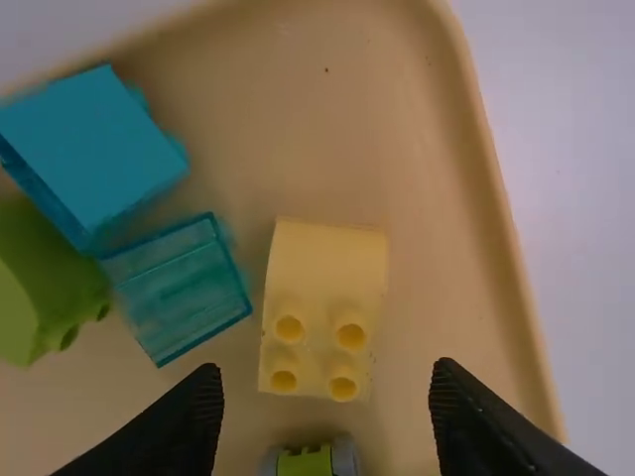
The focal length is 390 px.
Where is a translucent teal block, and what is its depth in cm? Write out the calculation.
Pixel: (179, 289)
Endpoints: (125, 315), (235, 265)
Apparent size = sqrt((235 - 125)^2 + (315 - 265)^2) = 121 px
Physical size: about 3.2 cm
Depth = focal length * physical size / apparent size = 390 * 3.2 / 121 = 10.3 cm
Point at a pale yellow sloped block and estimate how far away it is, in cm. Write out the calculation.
Pixel: (325, 269)
Endpoints: (313, 397), (333, 226)
Apparent size = sqrt((333 - 313)^2 + (397 - 226)^2) = 172 px
Physical size: about 4.9 cm
Depth = focal length * physical size / apparent size = 390 * 4.9 / 172 = 11.1 cm
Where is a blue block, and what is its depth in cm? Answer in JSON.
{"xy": [94, 149], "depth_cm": 8.9}
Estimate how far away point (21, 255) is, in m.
0.09
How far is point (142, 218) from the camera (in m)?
0.12
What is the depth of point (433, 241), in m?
0.12
